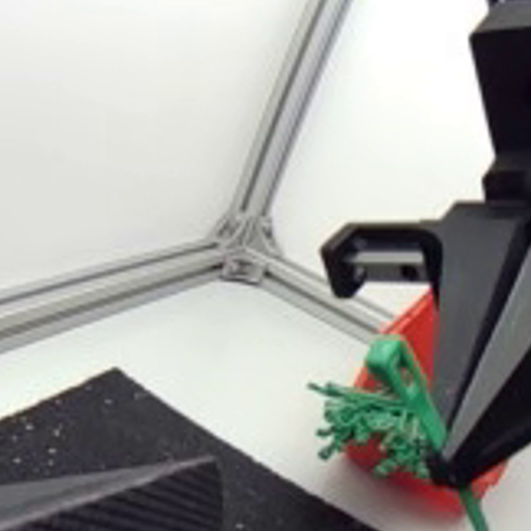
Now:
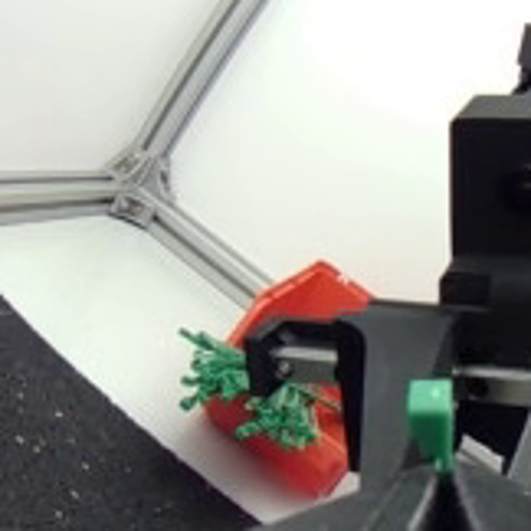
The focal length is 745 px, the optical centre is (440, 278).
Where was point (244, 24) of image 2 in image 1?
[313, 75]
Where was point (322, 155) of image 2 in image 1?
[414, 185]
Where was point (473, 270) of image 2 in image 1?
moved
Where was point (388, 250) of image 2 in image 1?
hidden
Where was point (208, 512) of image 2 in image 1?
out of view
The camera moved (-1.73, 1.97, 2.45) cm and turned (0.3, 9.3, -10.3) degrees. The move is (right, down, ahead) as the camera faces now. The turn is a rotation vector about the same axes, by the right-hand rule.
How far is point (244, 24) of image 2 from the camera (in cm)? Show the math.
In image 1: (313, 75)
Lens distortion: too large to triangulate
Depth: about 84.0 cm
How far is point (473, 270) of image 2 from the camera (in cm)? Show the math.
In image 1: it moved, so can't triangulate
Depth: about 20.9 cm
